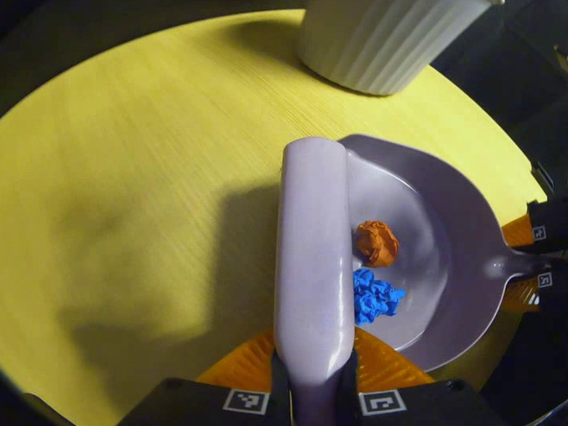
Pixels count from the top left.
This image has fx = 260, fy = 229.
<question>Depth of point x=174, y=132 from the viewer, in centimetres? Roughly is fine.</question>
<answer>20</answer>
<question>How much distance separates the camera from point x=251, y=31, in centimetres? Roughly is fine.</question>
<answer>28</answer>
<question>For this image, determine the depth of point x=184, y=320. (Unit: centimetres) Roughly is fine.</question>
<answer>15</answer>
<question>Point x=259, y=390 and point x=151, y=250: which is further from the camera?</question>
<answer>point x=151, y=250</answer>
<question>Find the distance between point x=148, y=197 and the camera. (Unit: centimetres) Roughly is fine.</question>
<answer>18</answer>
